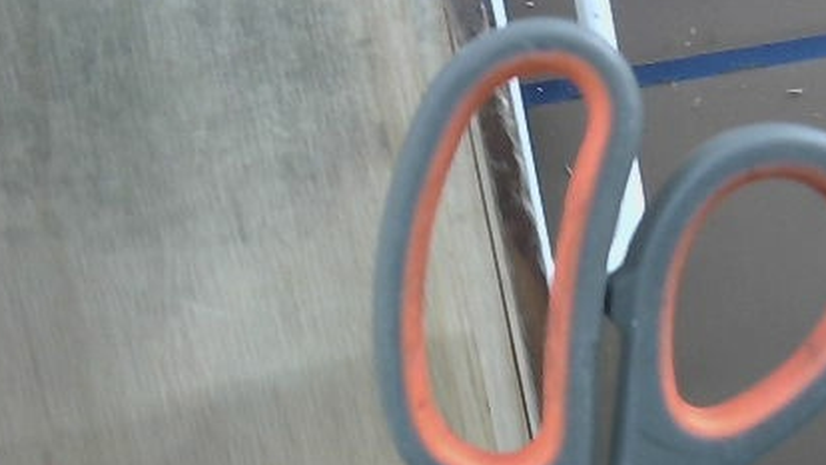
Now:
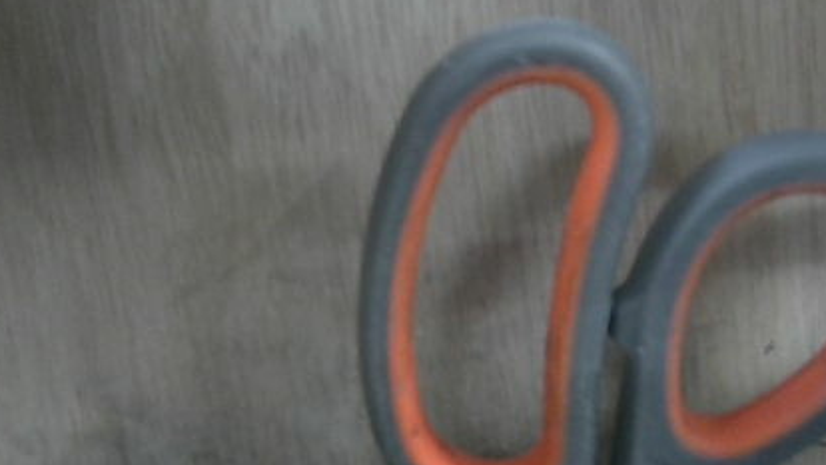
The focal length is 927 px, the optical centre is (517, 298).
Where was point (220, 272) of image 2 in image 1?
out of view
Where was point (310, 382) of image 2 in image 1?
out of view
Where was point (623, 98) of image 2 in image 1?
moved
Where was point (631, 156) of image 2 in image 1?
moved
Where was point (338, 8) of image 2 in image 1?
out of view
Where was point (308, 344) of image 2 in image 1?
out of view
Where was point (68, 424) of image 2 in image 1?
out of view
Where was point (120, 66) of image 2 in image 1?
out of view
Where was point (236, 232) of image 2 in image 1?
out of view
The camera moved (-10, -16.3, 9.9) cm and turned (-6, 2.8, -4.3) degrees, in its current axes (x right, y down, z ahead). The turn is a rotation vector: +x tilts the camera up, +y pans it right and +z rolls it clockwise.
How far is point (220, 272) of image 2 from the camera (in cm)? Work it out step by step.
Same point in image 1: out of view, so can't triangulate
Estimated depth ≈ 15.5 cm
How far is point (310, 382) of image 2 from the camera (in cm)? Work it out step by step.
Same point in image 1: out of view, so can't triangulate
Estimated depth ≈ 16.1 cm
